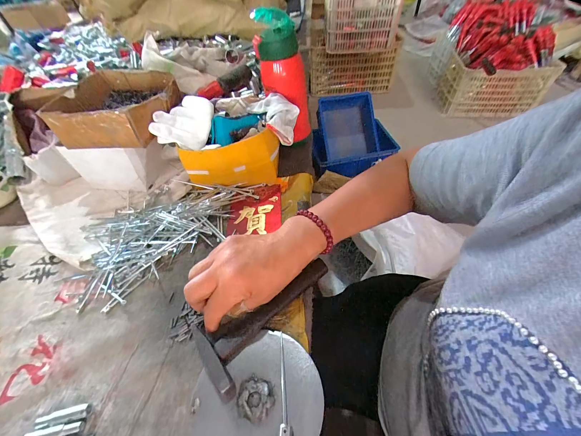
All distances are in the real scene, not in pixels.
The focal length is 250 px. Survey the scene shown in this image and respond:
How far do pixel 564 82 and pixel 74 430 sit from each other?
3.069m

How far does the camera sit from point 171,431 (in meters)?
0.237

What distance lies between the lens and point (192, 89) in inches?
23.50

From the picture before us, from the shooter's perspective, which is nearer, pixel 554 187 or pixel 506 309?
pixel 554 187

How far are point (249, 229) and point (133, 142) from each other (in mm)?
224

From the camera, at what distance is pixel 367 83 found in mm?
1942

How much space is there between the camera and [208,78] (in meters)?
0.588

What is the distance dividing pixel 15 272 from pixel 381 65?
7.297 ft

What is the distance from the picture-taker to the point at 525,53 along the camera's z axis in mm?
1465

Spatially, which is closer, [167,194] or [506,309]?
[506,309]

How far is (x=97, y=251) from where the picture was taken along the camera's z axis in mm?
387

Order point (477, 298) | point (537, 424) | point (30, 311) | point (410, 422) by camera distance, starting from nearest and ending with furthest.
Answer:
point (537, 424)
point (477, 298)
point (410, 422)
point (30, 311)

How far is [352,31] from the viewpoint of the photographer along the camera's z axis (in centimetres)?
167.7

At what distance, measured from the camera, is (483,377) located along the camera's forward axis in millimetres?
214

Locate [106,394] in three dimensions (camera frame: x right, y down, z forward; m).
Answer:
(-0.195, 0.188, 0.270)

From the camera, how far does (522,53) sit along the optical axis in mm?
1458

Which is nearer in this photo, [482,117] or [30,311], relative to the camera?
[30,311]

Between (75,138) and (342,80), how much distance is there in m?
1.996

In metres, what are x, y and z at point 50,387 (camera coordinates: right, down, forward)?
(-0.263, 0.187, 0.279)

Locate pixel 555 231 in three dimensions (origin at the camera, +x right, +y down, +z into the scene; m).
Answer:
(0.202, 0.010, 0.194)

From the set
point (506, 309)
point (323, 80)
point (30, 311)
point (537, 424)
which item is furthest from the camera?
point (323, 80)

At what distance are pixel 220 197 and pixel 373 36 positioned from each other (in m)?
1.817

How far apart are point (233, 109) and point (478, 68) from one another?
1736mm
